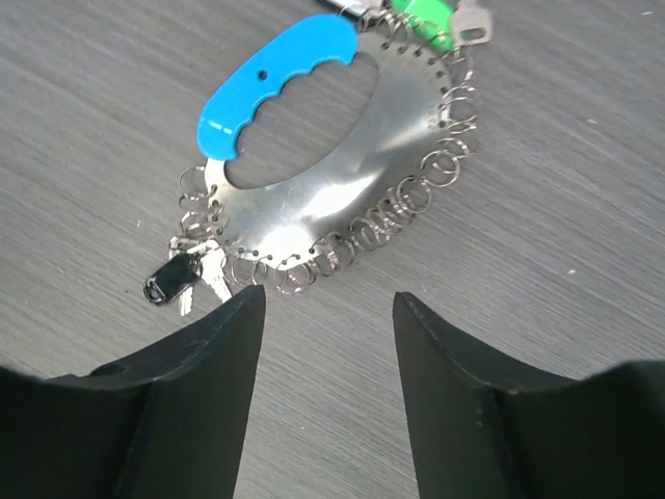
From the camera's view, is the claim 'the blue curved plastic grip seen at 275,84 is not left of the dark-headed key seen at 171,280' mistaken? Return JSON.
Answer:
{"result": "no"}
Tap the dark-headed key seen at 171,280 on its side farthest from the blue curved plastic grip seen at 275,84. Does it scoot right or left as the camera sees it? Return JSON.
Answer:
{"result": "right"}
